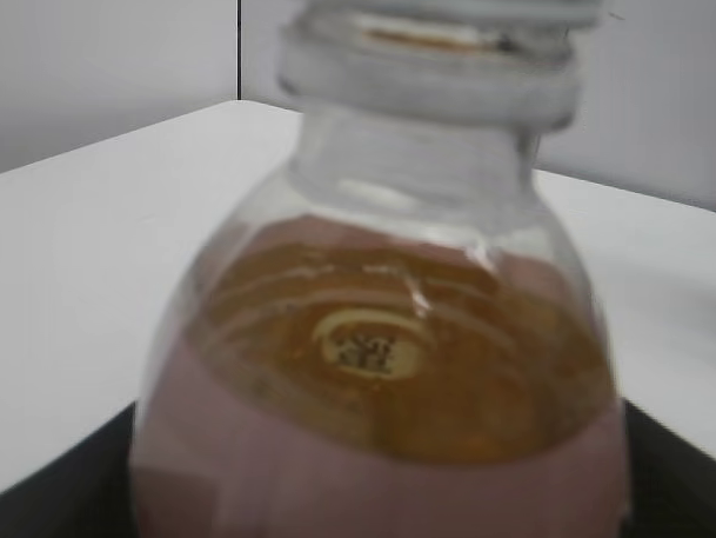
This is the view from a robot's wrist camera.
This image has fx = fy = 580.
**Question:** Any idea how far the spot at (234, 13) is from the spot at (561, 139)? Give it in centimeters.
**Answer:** Best guess: 41.7 centimeters.

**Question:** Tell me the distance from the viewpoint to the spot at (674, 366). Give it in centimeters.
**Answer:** 34.7 centimeters.

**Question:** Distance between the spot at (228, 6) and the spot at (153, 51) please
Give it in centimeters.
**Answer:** approx 12.1 centimeters

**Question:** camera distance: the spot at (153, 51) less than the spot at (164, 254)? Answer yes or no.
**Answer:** no

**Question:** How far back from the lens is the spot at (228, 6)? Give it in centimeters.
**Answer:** Estimated at 69.2 centimeters.

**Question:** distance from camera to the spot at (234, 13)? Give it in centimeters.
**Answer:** 70.2 centimeters.

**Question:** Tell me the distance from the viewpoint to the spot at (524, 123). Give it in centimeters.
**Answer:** The depth is 60.9 centimeters.

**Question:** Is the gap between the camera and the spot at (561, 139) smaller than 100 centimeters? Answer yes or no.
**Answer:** yes

